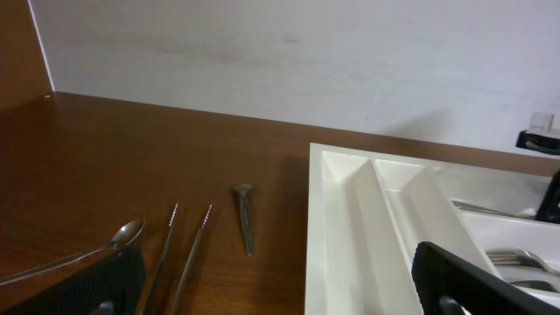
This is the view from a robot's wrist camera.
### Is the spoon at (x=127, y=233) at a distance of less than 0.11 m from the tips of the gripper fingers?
no

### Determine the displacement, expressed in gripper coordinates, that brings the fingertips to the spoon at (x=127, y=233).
0.166 m left; 0.135 m down; 0.167 m forward

